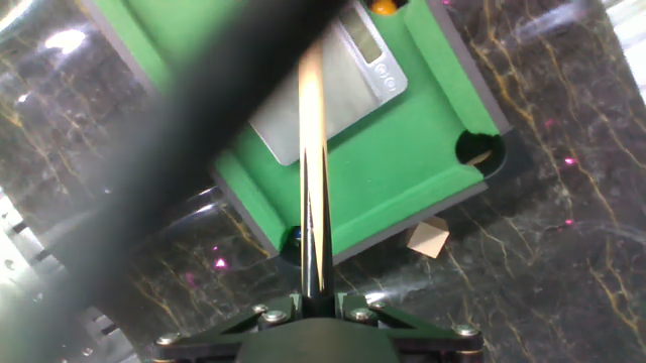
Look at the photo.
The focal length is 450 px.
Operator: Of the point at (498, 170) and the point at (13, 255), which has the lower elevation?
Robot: The point at (13, 255).
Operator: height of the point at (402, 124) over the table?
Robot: 5.5 centimeters.
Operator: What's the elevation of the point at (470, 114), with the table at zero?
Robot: 6.6 centimeters.
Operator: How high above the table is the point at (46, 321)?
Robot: 0.0 centimeters.
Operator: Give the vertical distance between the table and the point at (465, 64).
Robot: 6.8 centimeters.
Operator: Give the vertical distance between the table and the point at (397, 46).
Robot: 5.6 centimeters.
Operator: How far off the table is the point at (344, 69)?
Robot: 6.7 centimeters.
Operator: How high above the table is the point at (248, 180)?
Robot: 6.6 centimeters.
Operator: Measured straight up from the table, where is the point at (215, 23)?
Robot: 5.5 centimeters.
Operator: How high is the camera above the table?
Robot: 43.1 centimeters.
